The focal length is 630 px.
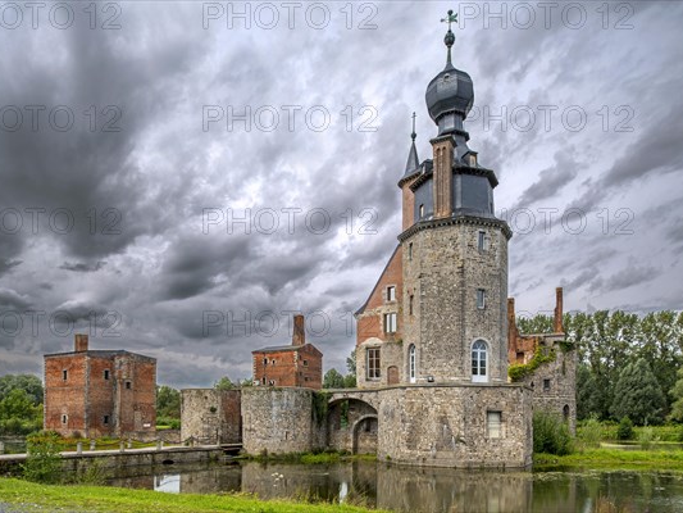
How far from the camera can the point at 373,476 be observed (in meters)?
24.7

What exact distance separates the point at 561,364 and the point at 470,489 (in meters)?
20.6

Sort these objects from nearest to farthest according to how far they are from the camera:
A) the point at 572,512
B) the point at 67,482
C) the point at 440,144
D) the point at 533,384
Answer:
the point at 572,512 < the point at 67,482 < the point at 440,144 < the point at 533,384

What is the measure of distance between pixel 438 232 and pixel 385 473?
1113 centimetres

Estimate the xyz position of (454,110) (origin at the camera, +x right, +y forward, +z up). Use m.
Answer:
(5.97, 33.42, 7.70)

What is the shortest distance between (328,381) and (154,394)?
104 ft

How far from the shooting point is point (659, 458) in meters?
29.3

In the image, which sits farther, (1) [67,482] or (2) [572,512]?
(1) [67,482]

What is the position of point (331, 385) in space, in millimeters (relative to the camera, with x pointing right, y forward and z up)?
(-1163, 71053, -14561)

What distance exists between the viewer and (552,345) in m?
39.8

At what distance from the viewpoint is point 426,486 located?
70.6 feet

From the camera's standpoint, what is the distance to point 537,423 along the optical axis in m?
30.0

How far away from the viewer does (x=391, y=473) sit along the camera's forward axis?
990 inches

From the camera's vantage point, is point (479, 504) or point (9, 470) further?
point (9, 470)

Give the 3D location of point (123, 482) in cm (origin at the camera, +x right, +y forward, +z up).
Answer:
(-797, 2283, -828)

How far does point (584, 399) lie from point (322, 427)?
32.3m

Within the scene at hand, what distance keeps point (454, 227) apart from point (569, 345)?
50.9ft

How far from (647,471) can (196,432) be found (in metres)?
22.2

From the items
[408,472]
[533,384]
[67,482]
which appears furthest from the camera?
[533,384]

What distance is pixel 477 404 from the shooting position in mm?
26739

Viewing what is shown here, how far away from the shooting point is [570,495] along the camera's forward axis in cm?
1958

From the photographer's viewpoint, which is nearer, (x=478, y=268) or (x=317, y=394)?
(x=478, y=268)

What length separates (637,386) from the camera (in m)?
53.8
